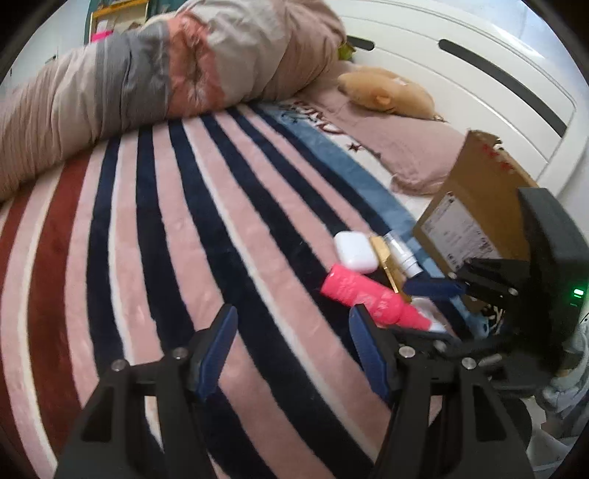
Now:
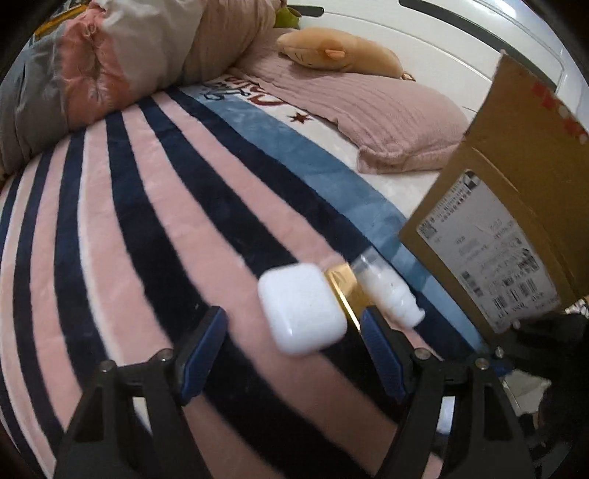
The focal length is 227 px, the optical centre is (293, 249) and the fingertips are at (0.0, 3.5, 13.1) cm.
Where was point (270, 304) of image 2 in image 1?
[343, 250]
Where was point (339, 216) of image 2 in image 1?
[377, 214]
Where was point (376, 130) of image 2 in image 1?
[405, 164]
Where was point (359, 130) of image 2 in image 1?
[394, 163]
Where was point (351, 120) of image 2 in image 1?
[389, 154]
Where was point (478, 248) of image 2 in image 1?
[456, 238]
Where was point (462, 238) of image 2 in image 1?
[447, 231]
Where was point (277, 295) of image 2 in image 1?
[347, 245]
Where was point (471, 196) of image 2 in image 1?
[451, 207]
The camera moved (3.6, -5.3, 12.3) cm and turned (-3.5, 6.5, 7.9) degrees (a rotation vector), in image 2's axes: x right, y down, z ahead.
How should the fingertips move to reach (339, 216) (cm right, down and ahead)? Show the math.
Same point in image 1: (377, 214)
Lens distortion: too large to triangulate
Depth by eye ≈ 18.8 cm
Right of the camera = (x − centre x) × depth / focal length = (339 − 293) × 18.8 / 227 = 3.8 cm
Down from the camera = (y − centre y) × depth / focal length = (216 − 249) × 18.8 / 227 = -2.7 cm
Offset = (right, down, depth) − fingertips = (3.8, -2.7, 18.8) − (0.0, 3.5, 13.1) = (3.8, -6.2, 5.7) cm
Would the fingertips close on that exact spot? no
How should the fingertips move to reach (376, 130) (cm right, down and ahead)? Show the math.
Same point in image 1: (405, 164)
Lens distortion: too large to triangulate
Depth by eye ≈ 23.5 cm
Right of the camera ≈ 10.0 cm
Down from the camera ≈ -14.4 cm
Offset = (right, down, depth) − fingertips = (10.0, -14.4, 23.5) − (0.0, 3.5, 13.1) = (10.0, -17.9, 10.4) cm
Would the fingertips close on that exact spot? no
